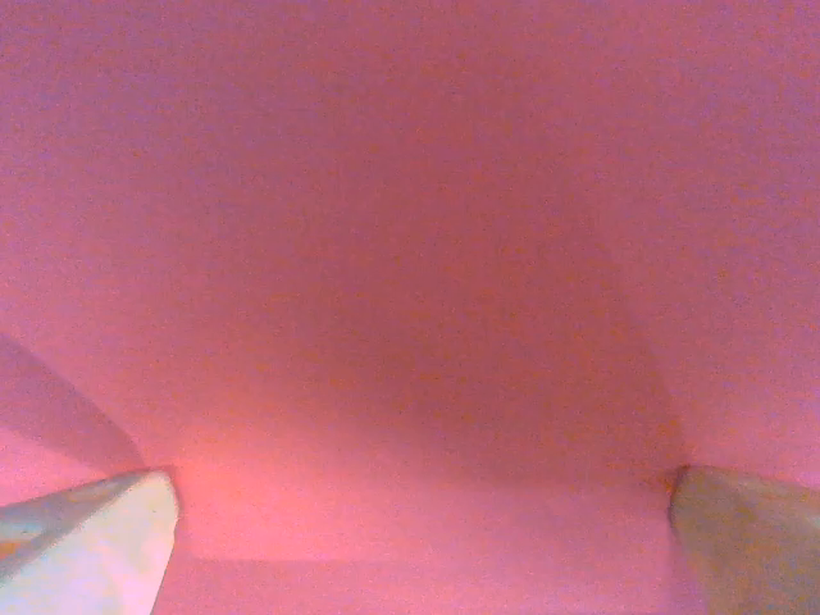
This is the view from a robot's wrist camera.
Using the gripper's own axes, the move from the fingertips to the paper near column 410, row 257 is 0 inches left, 2 inches up and 0 inches forward.
